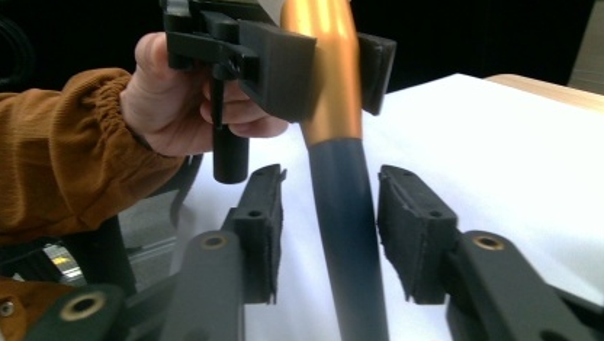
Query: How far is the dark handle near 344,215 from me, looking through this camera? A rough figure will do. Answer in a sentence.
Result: Relative to the camera, the dark handle near 344,215 sits at a depth of 0.09 metres.
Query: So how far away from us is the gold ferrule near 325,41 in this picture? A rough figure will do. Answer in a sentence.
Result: The distance from the camera to the gold ferrule near 325,41 comes out to 0.09 metres.
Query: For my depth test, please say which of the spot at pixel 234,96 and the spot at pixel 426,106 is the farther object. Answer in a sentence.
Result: In terms of distance to the camera, between the spot at pixel 234,96 and the spot at pixel 426,106 the larger belongs to the spot at pixel 426,106.
